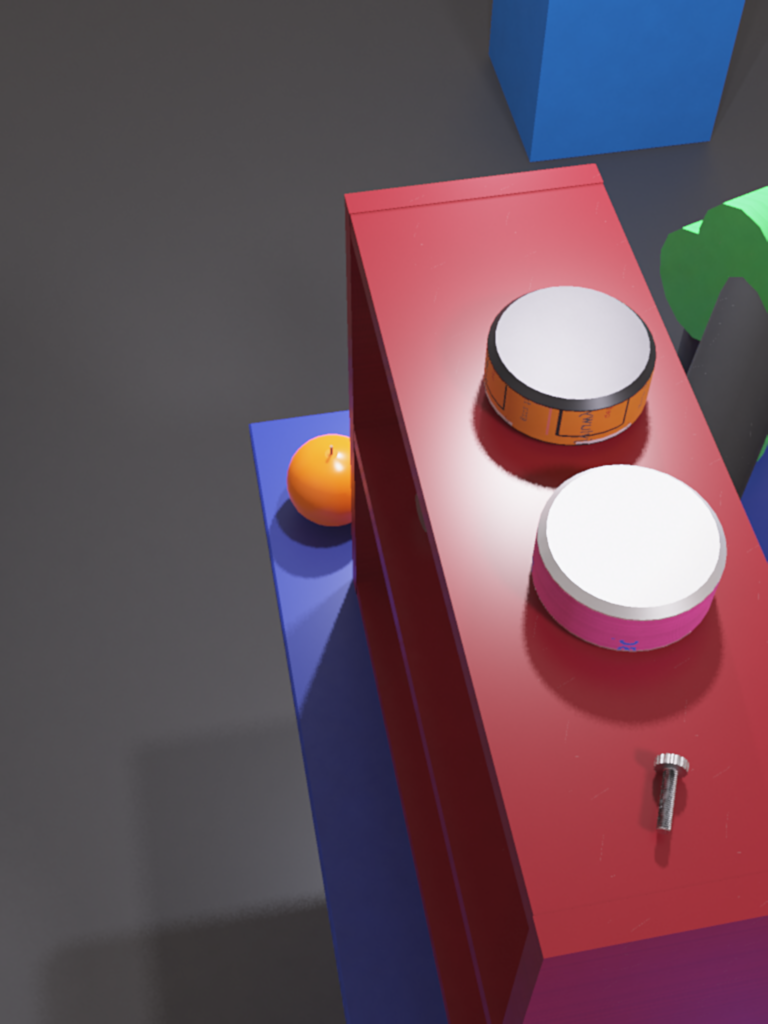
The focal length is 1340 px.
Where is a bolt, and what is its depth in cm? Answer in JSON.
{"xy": [670, 775], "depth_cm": 55.8}
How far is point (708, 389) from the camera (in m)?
0.985
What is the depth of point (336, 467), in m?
1.095
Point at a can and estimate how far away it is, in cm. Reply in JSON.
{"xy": [568, 365], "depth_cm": 65.9}
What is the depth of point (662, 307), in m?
2.221
